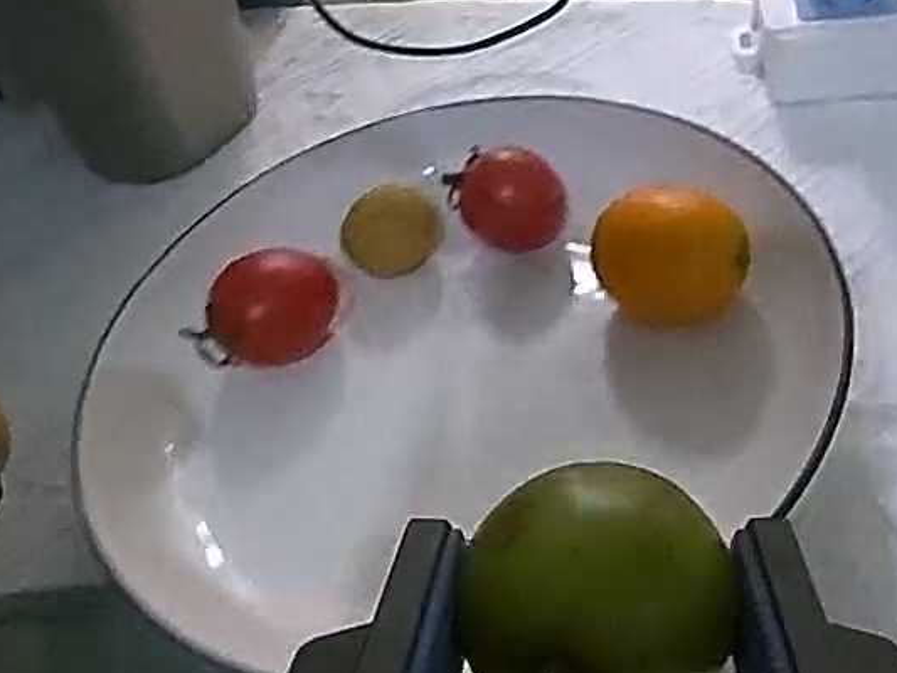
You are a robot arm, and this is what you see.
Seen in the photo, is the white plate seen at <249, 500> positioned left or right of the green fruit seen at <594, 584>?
left
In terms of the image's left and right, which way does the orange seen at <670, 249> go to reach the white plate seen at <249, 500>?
left
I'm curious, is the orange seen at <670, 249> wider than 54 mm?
nope
